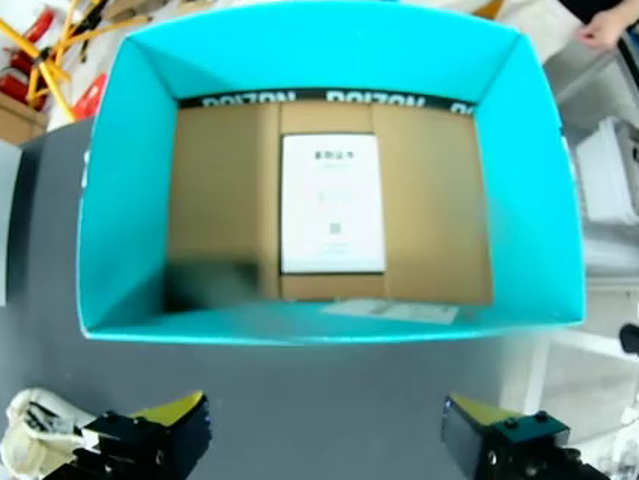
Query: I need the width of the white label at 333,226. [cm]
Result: Roughly 11 cm.
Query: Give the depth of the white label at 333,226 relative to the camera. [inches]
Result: The white label at 333,226 sits about 14 in away.
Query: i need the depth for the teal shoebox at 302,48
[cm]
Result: Estimated at 25 cm.
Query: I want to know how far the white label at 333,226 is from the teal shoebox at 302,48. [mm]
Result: Around 198 mm, point to point.
